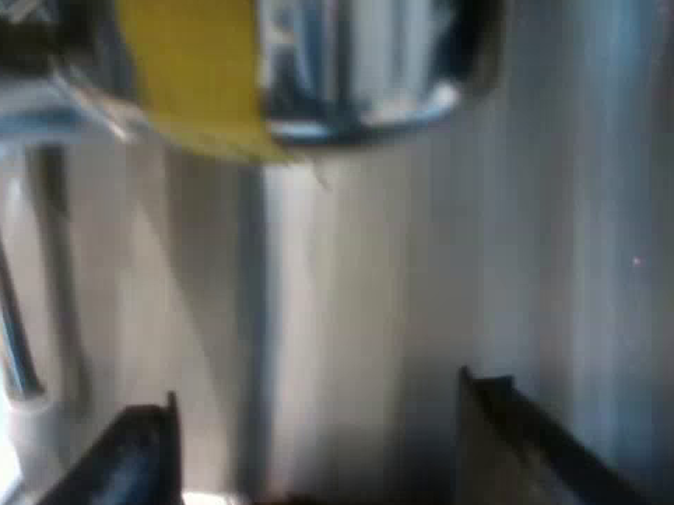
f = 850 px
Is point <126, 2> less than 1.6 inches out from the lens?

No.

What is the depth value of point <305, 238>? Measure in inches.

7.5

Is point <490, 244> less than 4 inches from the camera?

No.

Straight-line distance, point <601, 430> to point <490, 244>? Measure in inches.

2.1

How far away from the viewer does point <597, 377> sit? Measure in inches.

7.5

